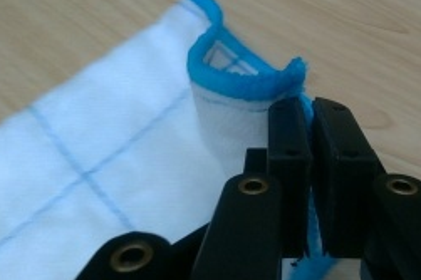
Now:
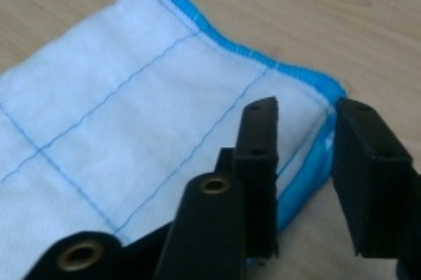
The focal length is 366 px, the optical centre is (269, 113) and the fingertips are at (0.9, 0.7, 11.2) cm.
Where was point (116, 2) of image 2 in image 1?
[157, 21]
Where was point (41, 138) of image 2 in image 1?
[86, 162]
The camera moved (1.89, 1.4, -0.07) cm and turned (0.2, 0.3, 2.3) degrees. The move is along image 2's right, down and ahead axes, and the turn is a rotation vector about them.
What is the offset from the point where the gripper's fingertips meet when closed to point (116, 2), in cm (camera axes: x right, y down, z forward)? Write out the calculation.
In image 1: (157, 21)
Lens distortion: small
Corrected for the turn = (157, 21) rotated by (-0.2, -0.3, -2.3) degrees = (151, 27)
Parallax in x = 151 − 116 = 35 px
Pixels from centre = 151 − 269 = -118 px
Depth = (focal length × move right − pixels from centre × move ahead) ÷ parallax = (366 × 1.89 − (-118) × (-0.07)) ÷ 35 = (691.74 − 8.26) ÷ 35 = 683.48 ÷ 35 = 19.5 cm
Right of the camera = (x − centre x) × depth ÷ focal length = (116 − 269) × 19.5 ÷ 366 = -8.2 cm
Down from the camera = (y − centre y) × depth ÷ focal length = (2 − 113) × 19.5 ÷ 366 = -5.9 cm
From the fingertips = (right, down, depth) − fingertips = (-8.2, -5.9, 19.5) − (0.9, 0.7, 11.2) = (-9.1, -6.6, 8.3) cm
If I closed now, would that point be between the fingertips? no
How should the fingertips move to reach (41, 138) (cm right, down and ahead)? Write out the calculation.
In image 1: (86, 162)
Lens distortion: small
Corrected for the turn = (86, 162) rotated by (-0.2, -0.3, -2.3) degrees = (86, 171)
Parallax in x = 86 − 41 = 45 px
Pixels from centre = 86 − 269 = -183 px
Depth = (focal length × move right − pixels from centre × move ahead) ÷ parallax = (366 × 1.89 − (-183) × (-0.07)) ÷ 45 = (691.74 − 12.81) ÷ 45 = 678.93 ÷ 45 = 15.1 cm
Right of the camera = (x − centre x) × depth ÷ focal length = (41 − 269) × 15.1 ÷ 366 = -9.4 cm
Down from the camera = (y − centre y) × depth ÷ focal length = (138 − 113) × 15.1 ÷ 366 = 1.0 cm
From the fingertips = (right, down, depth) − fingertips = (-9.4, 1.0, 15.1) − (0.9, 0.7, 11.2) = (-10.3, 0.3, 3.9) cm
If I closed now, would that point be between the fingertips? no
